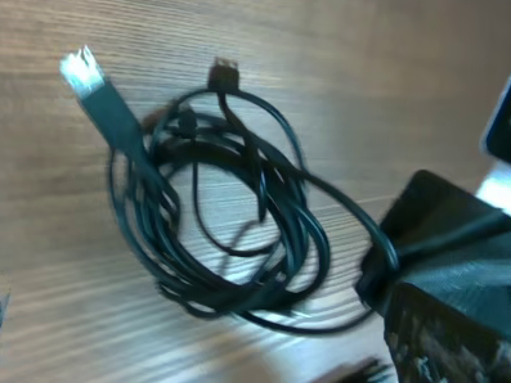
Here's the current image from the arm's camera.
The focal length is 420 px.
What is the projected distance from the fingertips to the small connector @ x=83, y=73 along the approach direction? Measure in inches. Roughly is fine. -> Approx. 8 inches
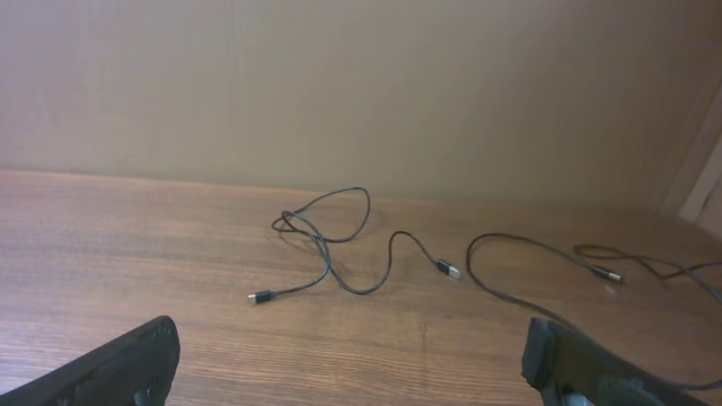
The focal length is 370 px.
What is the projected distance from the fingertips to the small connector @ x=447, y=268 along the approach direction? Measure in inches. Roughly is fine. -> Approx. 12 inches
